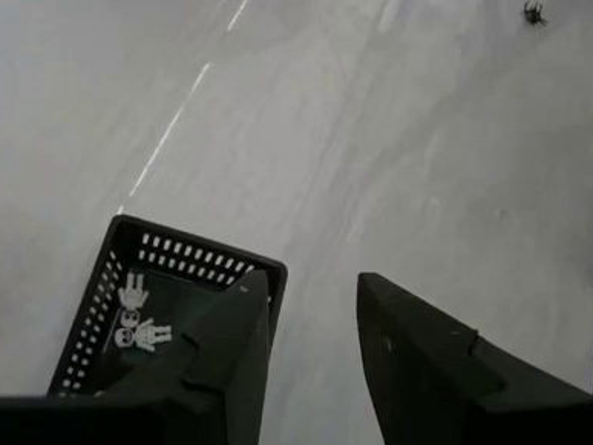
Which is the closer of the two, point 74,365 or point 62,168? That would be point 74,365.
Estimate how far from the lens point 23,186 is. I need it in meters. Somewhere near 0.330 m.
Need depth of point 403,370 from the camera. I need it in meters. Close to 0.080 m.
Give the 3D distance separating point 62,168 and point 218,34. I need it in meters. Around 0.175 m.
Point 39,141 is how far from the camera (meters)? 0.343 m, roughly.
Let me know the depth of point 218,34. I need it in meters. Around 0.419 m.
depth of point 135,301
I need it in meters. Roughly 0.319 m.
